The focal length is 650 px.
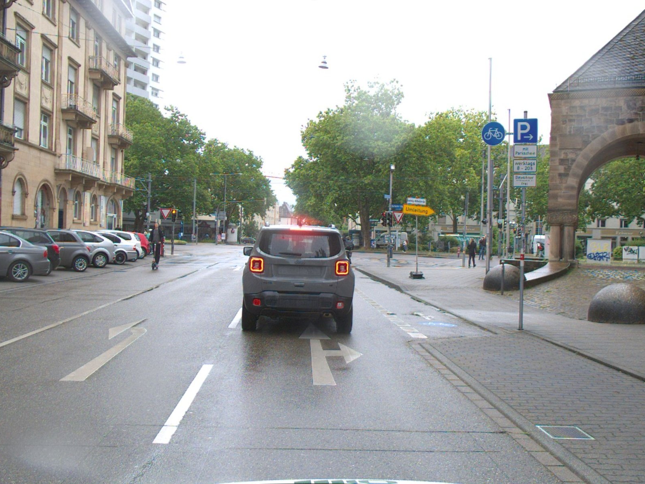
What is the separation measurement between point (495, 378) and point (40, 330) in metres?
6.98

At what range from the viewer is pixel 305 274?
984 cm

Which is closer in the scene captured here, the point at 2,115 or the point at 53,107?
the point at 2,115

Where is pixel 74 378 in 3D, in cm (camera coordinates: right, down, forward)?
(-269, 141, 701)

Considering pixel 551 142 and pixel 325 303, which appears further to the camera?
pixel 551 142

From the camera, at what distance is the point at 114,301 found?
48.1 feet

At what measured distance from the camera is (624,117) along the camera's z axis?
23.9 metres

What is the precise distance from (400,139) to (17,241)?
62.8 metres

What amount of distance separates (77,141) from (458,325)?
36287 millimetres

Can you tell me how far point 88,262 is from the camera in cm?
2496

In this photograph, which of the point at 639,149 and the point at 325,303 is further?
the point at 639,149

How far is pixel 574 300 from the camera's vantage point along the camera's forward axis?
16648 mm

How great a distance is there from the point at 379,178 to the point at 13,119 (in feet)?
171

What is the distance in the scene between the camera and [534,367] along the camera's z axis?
8.03 m

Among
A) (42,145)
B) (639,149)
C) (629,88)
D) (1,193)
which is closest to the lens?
(629,88)

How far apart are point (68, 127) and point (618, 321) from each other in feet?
120

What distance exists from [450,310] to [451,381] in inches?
306

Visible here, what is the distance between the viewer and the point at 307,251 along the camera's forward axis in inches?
390

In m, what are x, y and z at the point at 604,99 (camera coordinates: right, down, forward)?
(10.43, -5.00, 24.21)

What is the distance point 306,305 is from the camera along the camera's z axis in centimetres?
980

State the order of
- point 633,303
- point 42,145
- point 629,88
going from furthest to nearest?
point 42,145
point 629,88
point 633,303

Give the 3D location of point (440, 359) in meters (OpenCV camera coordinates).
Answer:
(1.53, 1.45, 8.49)

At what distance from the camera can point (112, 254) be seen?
28.0m
